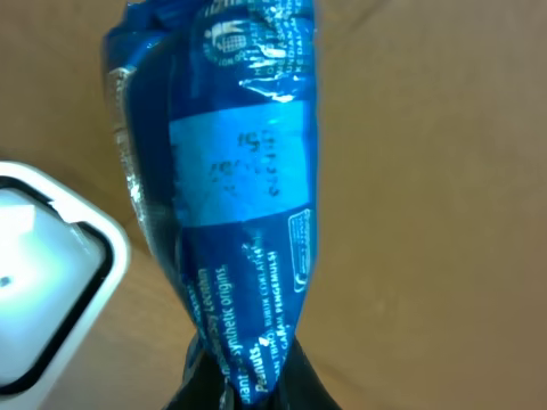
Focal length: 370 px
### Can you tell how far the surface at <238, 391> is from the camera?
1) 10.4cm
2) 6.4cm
2)

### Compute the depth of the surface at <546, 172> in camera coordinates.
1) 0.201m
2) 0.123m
1)

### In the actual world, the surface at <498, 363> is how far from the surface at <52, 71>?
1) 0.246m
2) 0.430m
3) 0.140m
2)

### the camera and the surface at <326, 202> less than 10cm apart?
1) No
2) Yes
1)

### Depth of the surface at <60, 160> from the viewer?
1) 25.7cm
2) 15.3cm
1)

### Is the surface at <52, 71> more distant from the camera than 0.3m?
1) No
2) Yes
1)

